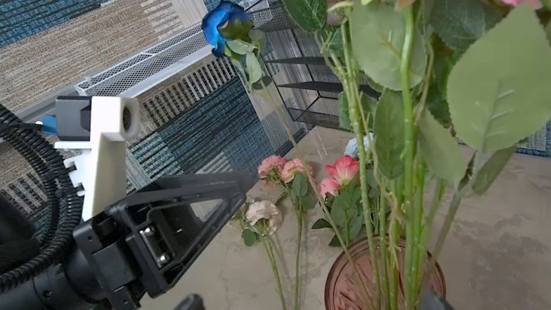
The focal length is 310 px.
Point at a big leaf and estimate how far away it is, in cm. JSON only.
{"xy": [503, 86], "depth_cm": 14.3}
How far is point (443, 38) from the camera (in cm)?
16.7
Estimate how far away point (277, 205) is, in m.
0.748
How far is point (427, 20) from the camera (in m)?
0.165
